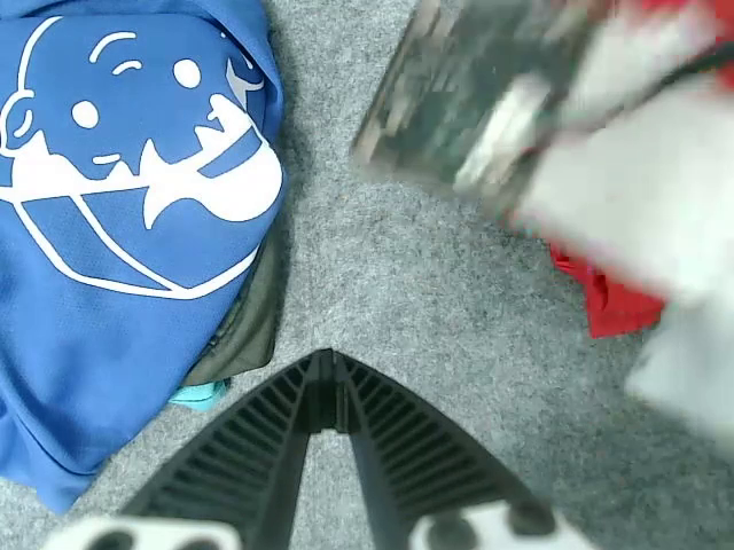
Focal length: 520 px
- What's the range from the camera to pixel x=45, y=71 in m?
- Roughly 0.213 meters.
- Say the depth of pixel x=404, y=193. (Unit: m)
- It's 0.247 meters away.
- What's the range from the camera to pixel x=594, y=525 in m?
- Looks like 0.224 meters.
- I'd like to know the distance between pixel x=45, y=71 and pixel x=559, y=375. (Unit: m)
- The distance is about 0.254 meters.
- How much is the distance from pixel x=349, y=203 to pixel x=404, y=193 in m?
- Best guess: 0.027 meters.
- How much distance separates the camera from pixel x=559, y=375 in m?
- Maybe 0.233 meters.
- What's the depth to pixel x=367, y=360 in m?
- It's 0.247 meters away.
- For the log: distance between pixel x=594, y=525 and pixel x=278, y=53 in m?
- They're about 0.263 meters apart.
